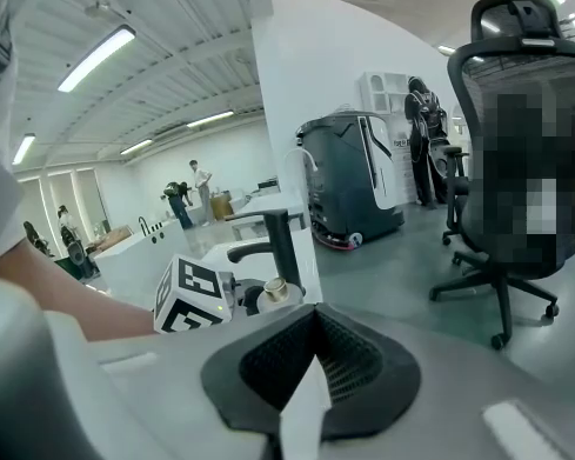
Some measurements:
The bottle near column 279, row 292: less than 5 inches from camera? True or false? false
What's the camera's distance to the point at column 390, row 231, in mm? That's 1468 millimetres.
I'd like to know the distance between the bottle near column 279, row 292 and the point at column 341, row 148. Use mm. About 1163 millimetres.
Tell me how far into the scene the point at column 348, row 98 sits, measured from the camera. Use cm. The camera is 195.2 centimetres from the point at column 348, row 98.
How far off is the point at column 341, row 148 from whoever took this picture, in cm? 112.3 centimetres.
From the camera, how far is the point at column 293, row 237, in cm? That's 62.9 centimetres.
